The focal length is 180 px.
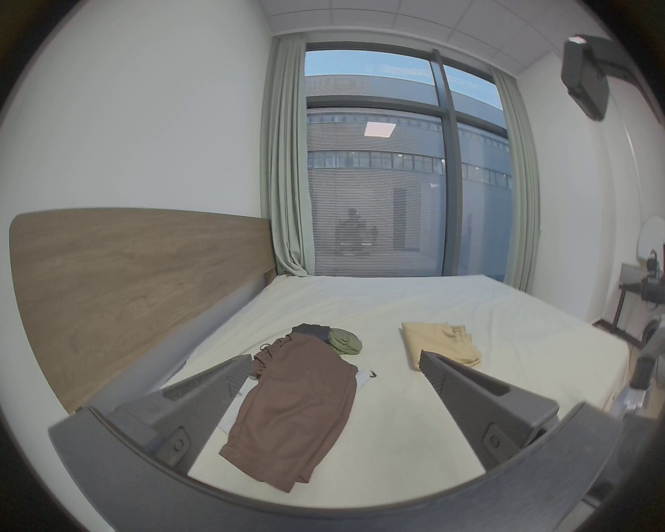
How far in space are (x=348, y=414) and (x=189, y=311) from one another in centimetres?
61.5

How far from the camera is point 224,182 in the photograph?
32.10 inches

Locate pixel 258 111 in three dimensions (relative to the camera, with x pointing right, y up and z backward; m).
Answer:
(-0.622, 1.284, -1.117)

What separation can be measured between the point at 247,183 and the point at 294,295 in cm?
81.0

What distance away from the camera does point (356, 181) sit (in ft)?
4.849

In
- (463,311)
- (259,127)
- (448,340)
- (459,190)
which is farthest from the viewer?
(459,190)

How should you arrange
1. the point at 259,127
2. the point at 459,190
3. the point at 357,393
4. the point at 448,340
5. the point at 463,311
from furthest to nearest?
the point at 459,190 > the point at 259,127 > the point at 463,311 > the point at 448,340 > the point at 357,393

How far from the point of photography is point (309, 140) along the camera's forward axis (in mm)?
1400

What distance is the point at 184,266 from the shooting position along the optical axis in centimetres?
52.8

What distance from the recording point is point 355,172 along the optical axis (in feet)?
4.792

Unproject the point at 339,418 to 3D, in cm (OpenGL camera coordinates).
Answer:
(1.2, -33.1, -31.9)

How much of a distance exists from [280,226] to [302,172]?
0.460 m

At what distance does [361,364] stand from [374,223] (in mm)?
1279

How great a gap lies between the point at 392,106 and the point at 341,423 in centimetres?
215.2

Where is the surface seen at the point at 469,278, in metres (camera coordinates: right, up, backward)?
(1.199, -0.104, -1.359)

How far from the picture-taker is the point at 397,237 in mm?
1574

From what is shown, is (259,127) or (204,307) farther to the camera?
(259,127)

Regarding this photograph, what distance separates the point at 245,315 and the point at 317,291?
47.1 centimetres

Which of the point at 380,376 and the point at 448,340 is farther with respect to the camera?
the point at 448,340

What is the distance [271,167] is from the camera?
1.224m

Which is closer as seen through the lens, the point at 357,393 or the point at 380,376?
the point at 357,393

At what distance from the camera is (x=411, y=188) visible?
147.9 centimetres

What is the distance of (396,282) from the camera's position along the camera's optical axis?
4.318 ft
